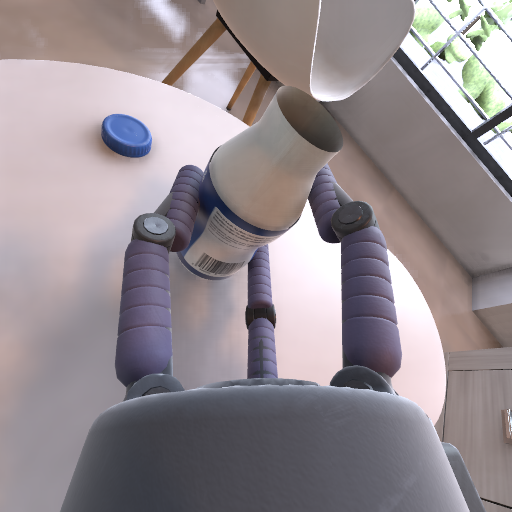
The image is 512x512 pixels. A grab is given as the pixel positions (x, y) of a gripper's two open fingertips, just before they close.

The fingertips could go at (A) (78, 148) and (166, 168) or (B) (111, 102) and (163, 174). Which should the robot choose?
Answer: B

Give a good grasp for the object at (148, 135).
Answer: [[82, 126], [165, 149]]

